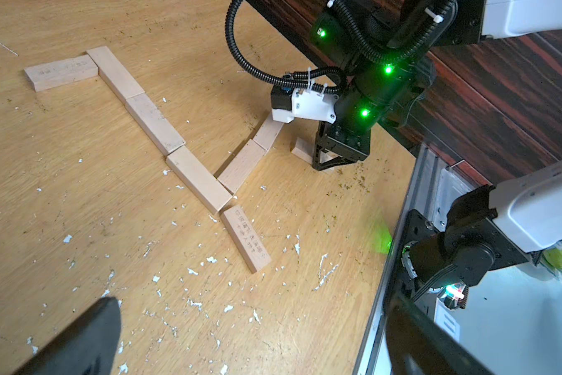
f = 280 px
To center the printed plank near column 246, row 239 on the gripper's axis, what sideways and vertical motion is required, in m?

Shift 0.001m left and 0.149m down.

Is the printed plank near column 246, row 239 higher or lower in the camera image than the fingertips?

In the camera image, the printed plank near column 246, row 239 appears higher than the fingertips.

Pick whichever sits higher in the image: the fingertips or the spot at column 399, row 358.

In the image, the fingertips appear higher than the spot at column 399, row 358.

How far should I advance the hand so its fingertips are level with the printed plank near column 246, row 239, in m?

0.191m from the fingertips.

